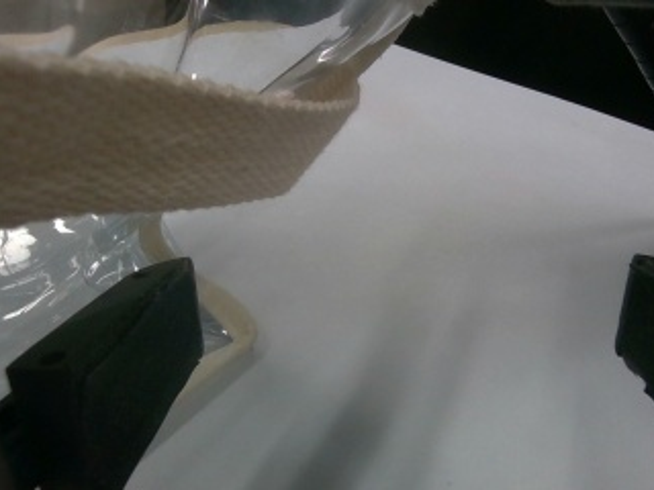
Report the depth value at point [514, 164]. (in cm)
35.6cm
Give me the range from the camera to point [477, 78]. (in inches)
21.4in
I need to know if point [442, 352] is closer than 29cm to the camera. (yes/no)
yes
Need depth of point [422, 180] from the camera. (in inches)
12.1in
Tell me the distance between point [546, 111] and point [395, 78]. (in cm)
18.0cm
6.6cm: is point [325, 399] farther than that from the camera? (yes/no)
yes
